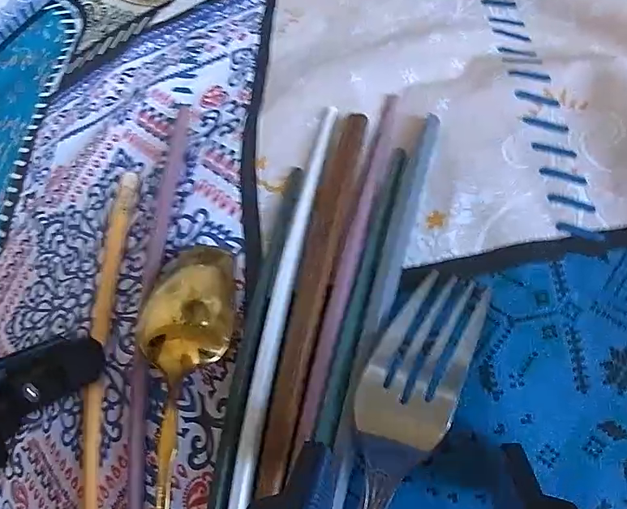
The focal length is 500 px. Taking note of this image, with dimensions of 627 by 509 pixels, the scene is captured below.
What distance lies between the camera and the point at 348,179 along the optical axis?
0.538 feet

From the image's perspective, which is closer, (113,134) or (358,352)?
(358,352)

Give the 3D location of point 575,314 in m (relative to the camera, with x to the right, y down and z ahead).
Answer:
(0.071, 0.015, 0.122)

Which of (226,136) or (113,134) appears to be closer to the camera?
(226,136)

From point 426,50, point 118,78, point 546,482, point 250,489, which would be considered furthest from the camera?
point 118,78

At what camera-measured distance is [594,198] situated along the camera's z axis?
0.434 feet

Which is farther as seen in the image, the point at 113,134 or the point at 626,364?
the point at 113,134

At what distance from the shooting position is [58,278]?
21.7 cm

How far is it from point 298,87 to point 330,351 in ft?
0.357

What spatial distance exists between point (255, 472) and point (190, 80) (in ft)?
0.602

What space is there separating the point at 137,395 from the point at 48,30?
0.337 m

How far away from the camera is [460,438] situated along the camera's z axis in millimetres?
121

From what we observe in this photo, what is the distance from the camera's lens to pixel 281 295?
15.5cm

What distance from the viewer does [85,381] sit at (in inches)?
6.67

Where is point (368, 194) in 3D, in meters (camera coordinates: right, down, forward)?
(0.017, -0.019, 0.160)

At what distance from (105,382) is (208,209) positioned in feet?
0.252

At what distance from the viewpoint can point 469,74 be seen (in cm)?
16.8

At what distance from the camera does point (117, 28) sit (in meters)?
0.306

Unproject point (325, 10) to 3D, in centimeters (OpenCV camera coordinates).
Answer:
(0.1, -11.5, 21.6)

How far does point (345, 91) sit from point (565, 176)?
0.086 m

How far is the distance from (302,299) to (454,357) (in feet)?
0.165

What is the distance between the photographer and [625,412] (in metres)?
0.106

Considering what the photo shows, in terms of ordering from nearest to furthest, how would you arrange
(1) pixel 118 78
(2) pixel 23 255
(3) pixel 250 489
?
(3) pixel 250 489
(2) pixel 23 255
(1) pixel 118 78
